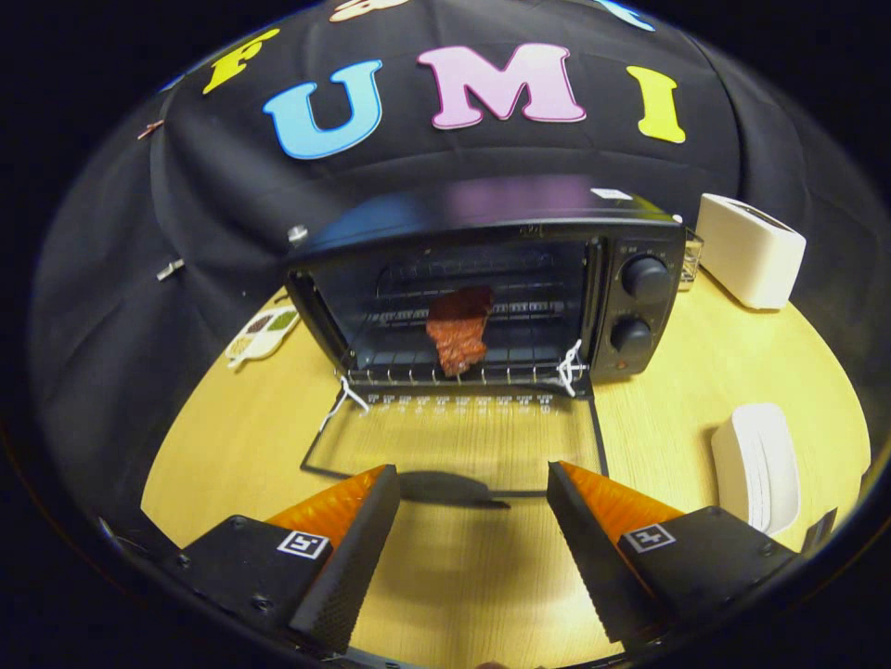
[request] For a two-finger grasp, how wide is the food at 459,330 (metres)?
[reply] 0.053 m
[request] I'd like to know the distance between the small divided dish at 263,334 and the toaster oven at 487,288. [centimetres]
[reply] 42.8 cm
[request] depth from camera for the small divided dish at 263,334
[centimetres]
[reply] 47.2 cm
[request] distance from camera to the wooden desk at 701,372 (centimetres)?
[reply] 27.6 cm
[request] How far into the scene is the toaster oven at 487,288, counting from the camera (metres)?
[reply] 0.329 m
